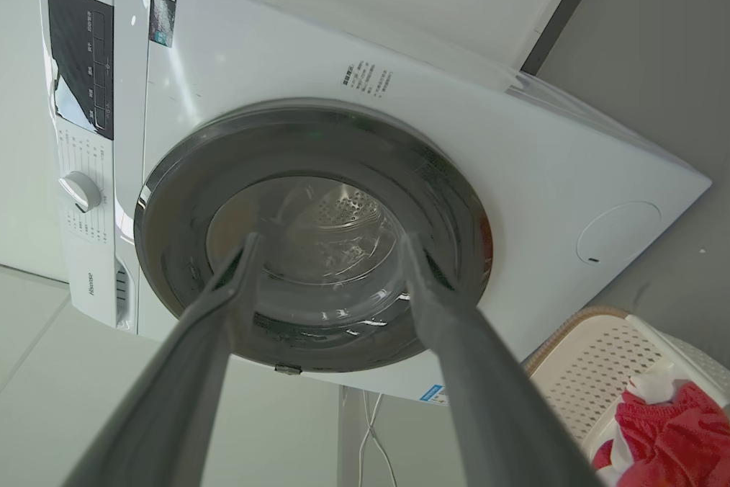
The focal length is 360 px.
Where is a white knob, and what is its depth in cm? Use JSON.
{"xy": [78, 185], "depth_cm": 48.7}
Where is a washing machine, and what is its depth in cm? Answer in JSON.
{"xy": [248, 122], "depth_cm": 36.5}
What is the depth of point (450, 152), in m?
0.419
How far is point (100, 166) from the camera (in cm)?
47.8
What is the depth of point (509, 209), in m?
0.464
